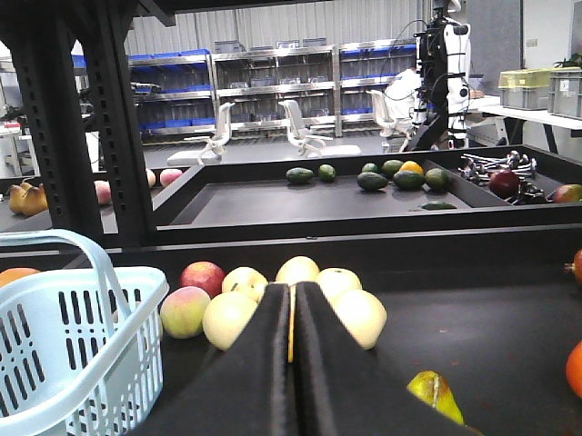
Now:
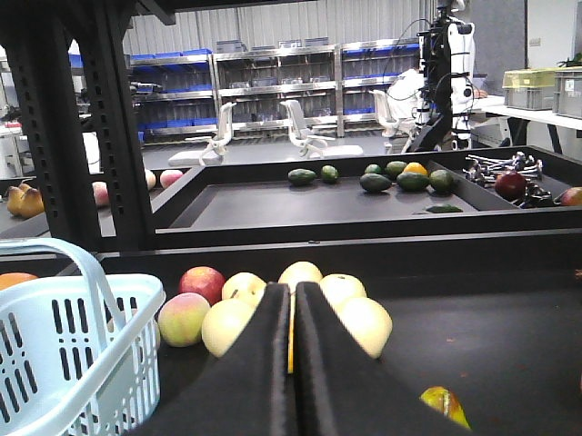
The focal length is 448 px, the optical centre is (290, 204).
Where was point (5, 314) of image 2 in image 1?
[14, 306]
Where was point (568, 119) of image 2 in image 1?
[563, 119]
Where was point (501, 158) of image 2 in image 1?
[496, 157]
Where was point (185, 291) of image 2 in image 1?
[186, 284]
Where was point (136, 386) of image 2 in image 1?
[141, 373]
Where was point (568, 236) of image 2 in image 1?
[559, 231]
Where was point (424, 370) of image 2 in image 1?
[417, 358]
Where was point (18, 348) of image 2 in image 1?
[26, 338]
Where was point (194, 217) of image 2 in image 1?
[194, 214]
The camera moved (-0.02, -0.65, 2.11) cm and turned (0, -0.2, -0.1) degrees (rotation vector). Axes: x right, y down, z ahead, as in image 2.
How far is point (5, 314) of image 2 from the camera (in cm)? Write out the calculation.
In image 1: (14, 306)
Lens distortion: small
With the camera's turn undone = (14, 306) rotated by (0, 0.2, 0.1) degrees = (16, 305)
Parallax in x = 16 - 5 = 11 px
Pixels from centre = 16 - 290 = -274 px
Depth = (focal length * move right - pixels from centre * move ahead) / parallax = (448 * (-0.02) - (-274) * 2.11) / 11 = (-8.96 - (-578.14)) / 11 = 569.18 / 11 = 51.7 cm
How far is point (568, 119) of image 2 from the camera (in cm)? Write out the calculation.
In image 1: (563, 119)
Lens distortion: small
With the camera's turn undone = (563, 119) rotated by (0, 0.2, 0.1) degrees = (565, 119)
Parallax in x = 565 - 568 = -3 px, too small to triangulate
Depth by eye: about 214.3 cm
